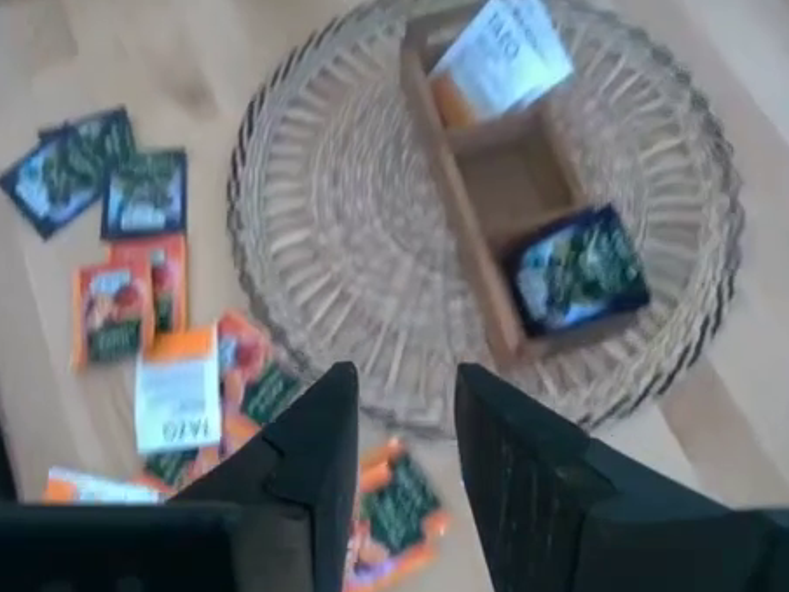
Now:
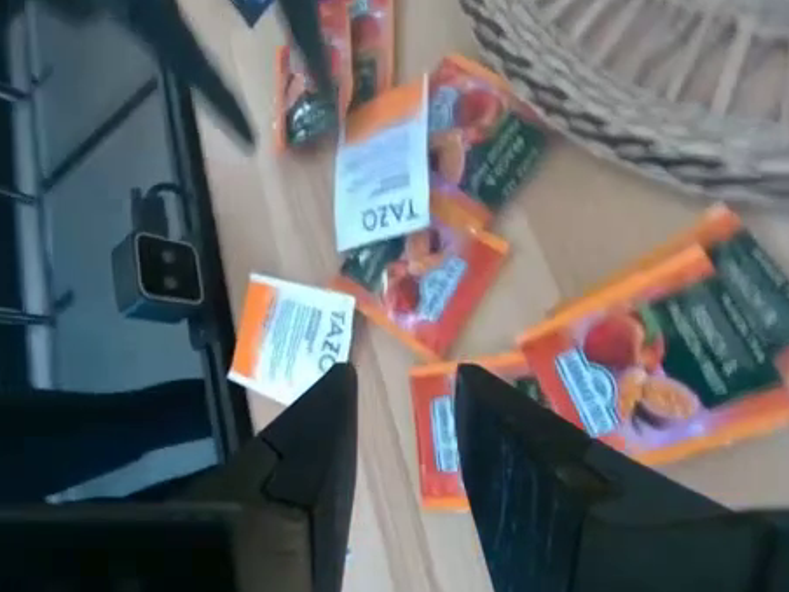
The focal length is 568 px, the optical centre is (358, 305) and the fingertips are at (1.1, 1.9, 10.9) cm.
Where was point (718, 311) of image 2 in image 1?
[395, 500]
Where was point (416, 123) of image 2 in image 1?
[209, 361]
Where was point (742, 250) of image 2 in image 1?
[406, 465]
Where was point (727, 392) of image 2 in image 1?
[399, 546]
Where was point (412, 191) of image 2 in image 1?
[208, 415]
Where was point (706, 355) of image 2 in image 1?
[390, 526]
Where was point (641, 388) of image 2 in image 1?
[358, 549]
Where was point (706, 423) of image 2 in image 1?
[390, 567]
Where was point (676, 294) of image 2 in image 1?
[375, 491]
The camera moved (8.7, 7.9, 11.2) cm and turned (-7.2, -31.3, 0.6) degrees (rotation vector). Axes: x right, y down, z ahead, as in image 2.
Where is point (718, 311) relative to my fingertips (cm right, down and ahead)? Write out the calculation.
Same point in image 1: (395, 500)
Lens distortion: small
With the camera's turn undone = (395, 500) rotated by (7.2, 31.3, -0.6) degrees = (750, 452)
Shift in y = 452 - 311 = 141 px
Pixels from centre = 452 - 305 = 147 px
Depth = (focal length * move down - pixels from centre * move ahead) / shift = (568 * 7.9 - 147 * 11.2) / 141 = (4487.2 - 1646.4) / 141 = 2840.8 / 141 = 20.1 cm
Right of the camera ≈ 12.9 cm
Down from the camera ≈ 0.2 cm
From the fingertips = (right, down, depth) - fingertips = (12.9, 0.2, 20.1) - (1.1, 1.9, 10.9) = (11.8, -1.7, 9.2) cm
Would closing now pinch that exact spot? no
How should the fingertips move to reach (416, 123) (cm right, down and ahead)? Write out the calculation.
Same point in image 1: (209, 361)
Lens distortion: small
With the camera's turn undone = (209, 361) rotated by (7.2, 31.3, -0.6) degrees = (528, 288)
Shift in y = 288 - 123 = 165 px
Pixels from centre = 288 - 305 = -17 px
Depth = (focal length * move down - pixels from centre * move ahead) / shift = (568 * 7.9 - (-17) * 11.2) / 165 = (4487.2 - (-190.4)) / 165 = 4677.6 / 165 = 28.3 cm
Right of the camera = (x - centre x) * depth / focal length = (416 - 358) * 28.3 / 568 = 2.9 cm
Down from the camera = (y - centre y) * depth / focal length = (123 - 305) * 28.3 / 568 = -9.1 cm
From the fingertips = (right, down, depth) - fingertips = (2.9, -9.1, 28.3) - (1.1, 1.9, 10.9) = (1.8, -11.0, 17.4) cm
Would closing now pinch that exact spot? no
